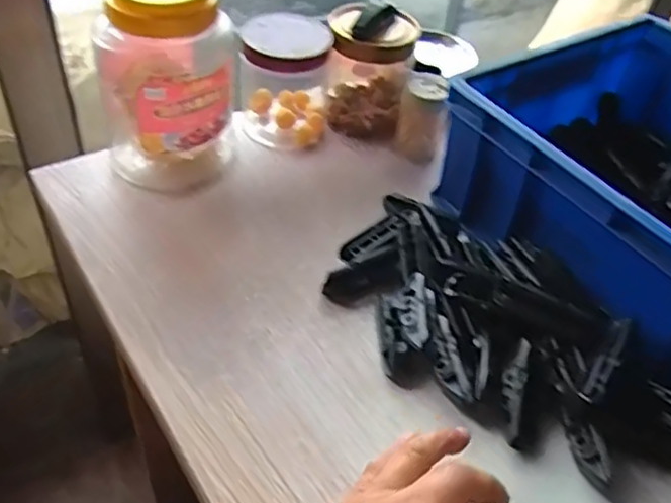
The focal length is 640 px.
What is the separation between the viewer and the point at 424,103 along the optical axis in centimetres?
61.1

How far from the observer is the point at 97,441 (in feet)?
3.772

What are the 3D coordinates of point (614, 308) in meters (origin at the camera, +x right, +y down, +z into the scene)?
(0.201, 0.041, 0.464)

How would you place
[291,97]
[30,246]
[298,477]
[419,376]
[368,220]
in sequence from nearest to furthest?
[298,477] < [419,376] < [368,220] < [291,97] < [30,246]

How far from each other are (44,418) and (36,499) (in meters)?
0.141

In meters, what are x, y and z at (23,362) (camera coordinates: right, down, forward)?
(-0.597, 0.212, 1.235)

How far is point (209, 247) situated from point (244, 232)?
35 mm

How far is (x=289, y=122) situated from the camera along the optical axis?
637 mm

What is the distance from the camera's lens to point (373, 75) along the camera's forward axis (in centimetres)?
69.6

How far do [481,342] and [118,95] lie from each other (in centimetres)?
37.1

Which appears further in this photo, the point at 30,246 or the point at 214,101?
the point at 30,246

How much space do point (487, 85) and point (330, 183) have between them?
6.52 inches

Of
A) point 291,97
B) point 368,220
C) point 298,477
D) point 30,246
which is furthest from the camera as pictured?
point 30,246

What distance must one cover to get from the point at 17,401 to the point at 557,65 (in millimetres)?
1074

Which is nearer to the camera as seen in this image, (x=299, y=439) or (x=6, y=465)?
(x=299, y=439)

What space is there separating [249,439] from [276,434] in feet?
0.059

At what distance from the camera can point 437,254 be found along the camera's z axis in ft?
1.631

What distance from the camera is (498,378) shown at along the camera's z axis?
1.456 feet

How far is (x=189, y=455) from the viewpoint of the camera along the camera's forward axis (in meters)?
0.402

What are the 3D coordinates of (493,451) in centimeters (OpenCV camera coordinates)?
(10.1, 12.9, 41.6)

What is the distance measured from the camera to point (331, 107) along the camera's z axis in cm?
66.2

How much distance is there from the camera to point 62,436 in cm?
114.1

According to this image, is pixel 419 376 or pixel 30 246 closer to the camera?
pixel 419 376
